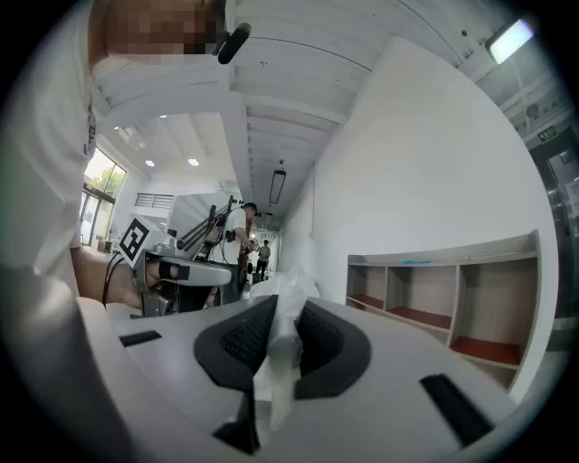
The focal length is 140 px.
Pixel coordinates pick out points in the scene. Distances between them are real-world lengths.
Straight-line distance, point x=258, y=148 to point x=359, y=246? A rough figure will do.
203 cm
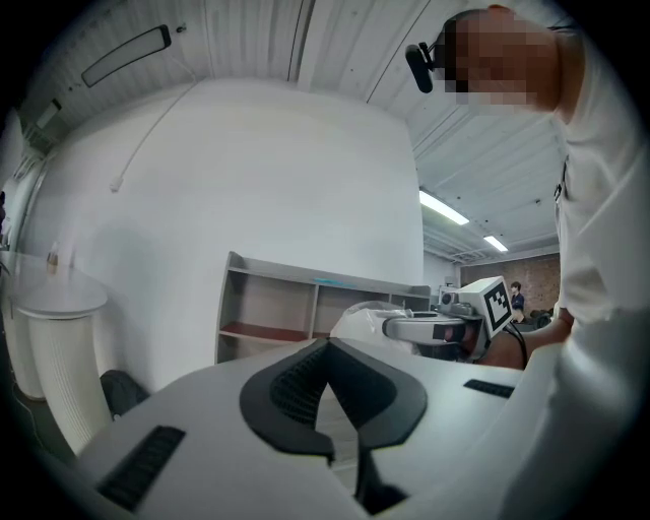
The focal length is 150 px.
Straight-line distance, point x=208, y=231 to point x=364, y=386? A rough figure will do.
76 cm
